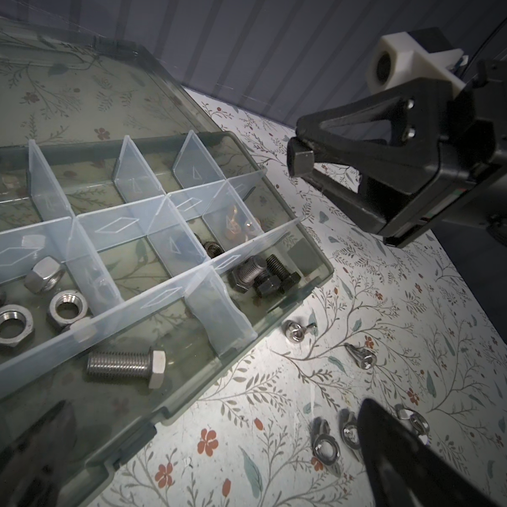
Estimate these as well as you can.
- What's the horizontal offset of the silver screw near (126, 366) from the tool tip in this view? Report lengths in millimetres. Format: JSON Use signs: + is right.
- {"right_mm": -58}
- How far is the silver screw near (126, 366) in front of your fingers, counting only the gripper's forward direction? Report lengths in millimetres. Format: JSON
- {"result_mm": 73}
